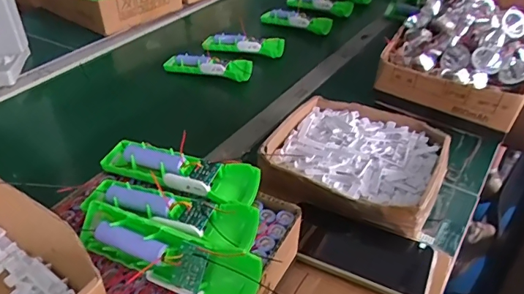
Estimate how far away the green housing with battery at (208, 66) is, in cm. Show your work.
Endpoints: (165, 62), (252, 72)
Actual size ≈ 16.2 cm
Size in the image = √((252 − 165)² + (72 − 62)²) = 88 px
Focal length ≈ 450 px
Depth = focal length × actual size ÷ size in the image = 450 × 16.2 ÷ 88 = 82.8 cm
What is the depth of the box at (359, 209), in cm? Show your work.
Endpoints: (262, 142), (437, 196)
Actual size ≈ 24.1 cm
Size in the image = √((437 − 262)² + (196 − 142)²) = 183 px
Depth = focal length × actual size ÷ size in the image = 450 × 24.1 ÷ 183 = 59.3 cm
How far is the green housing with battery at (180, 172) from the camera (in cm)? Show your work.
Endpoints: (104, 156), (258, 188)
Actual size ≈ 16.2 cm
Size in the image = √((258 − 104)² + (188 − 156)²) = 157 px
Depth = focal length × actual size ÷ size in the image = 450 × 16.2 ÷ 157 = 46.4 cm
